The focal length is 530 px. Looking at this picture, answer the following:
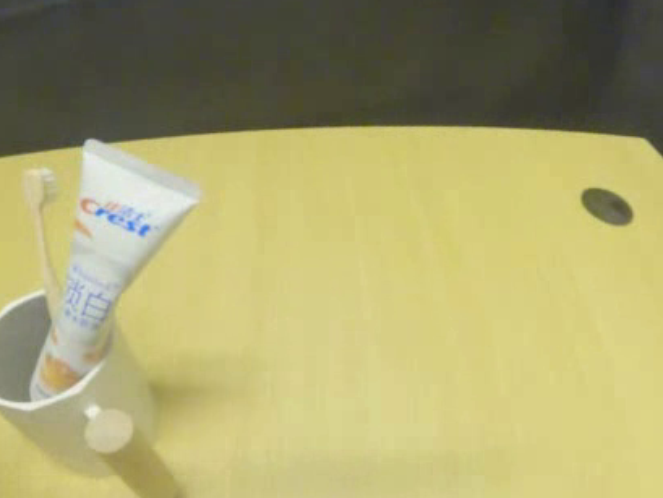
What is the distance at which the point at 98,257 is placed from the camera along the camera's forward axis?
0.18m

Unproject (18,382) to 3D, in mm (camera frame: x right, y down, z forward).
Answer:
(-171, 84, 243)

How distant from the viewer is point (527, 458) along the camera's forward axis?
0.28m

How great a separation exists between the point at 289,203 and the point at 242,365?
198 mm

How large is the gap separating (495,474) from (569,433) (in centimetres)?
6.0

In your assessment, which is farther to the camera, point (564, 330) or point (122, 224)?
point (564, 330)

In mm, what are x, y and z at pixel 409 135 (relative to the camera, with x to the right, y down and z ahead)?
(93, -144, 580)

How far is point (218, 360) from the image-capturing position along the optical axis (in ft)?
1.10

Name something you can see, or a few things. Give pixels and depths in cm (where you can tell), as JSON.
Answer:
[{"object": "pale-handled toothbrush", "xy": [38, 197]}, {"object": "white cup", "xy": [65, 407], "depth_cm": 19.8}, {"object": "white toothpaste tube", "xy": [104, 258], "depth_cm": 18.1}, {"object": "light wooden tabletop", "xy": [433, 344], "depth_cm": 34.7}]

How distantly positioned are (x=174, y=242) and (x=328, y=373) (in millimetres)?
197

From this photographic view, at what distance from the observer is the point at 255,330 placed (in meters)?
0.36

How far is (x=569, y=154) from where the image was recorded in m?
0.54

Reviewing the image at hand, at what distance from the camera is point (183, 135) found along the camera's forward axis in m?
0.60

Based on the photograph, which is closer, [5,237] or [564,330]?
[564,330]

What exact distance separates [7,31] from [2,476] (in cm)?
55.8

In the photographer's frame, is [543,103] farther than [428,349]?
Yes

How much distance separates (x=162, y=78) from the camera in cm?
54.9

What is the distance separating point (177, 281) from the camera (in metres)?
0.40
